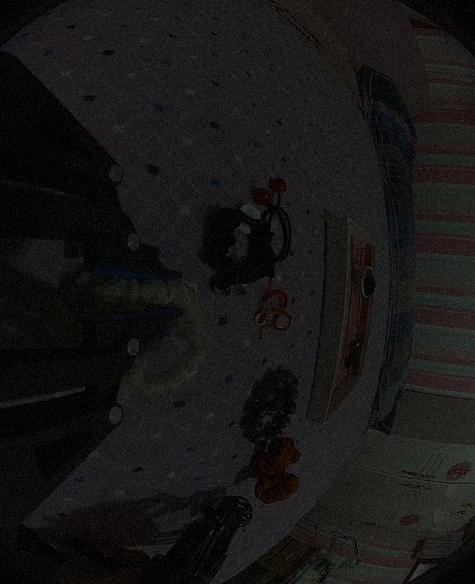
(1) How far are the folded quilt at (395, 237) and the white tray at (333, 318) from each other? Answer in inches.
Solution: 34.7 inches.
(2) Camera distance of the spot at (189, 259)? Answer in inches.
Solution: 5.8 inches.
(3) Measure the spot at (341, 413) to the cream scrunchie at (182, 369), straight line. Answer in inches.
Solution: 22.6 inches.
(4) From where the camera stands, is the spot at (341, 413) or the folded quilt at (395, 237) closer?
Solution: The spot at (341, 413).
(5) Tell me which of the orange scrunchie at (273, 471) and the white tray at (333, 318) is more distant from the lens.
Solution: The white tray.
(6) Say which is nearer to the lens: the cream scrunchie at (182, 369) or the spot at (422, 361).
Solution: The cream scrunchie at (182, 369).
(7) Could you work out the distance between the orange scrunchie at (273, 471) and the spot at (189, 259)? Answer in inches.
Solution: 10.2 inches.
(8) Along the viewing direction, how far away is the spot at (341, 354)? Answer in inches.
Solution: 16.0 inches.
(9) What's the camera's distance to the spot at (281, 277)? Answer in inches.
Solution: 8.9 inches.
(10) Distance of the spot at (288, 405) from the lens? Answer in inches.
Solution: 9.8 inches.
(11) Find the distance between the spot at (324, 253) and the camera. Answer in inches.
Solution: 12.0 inches.
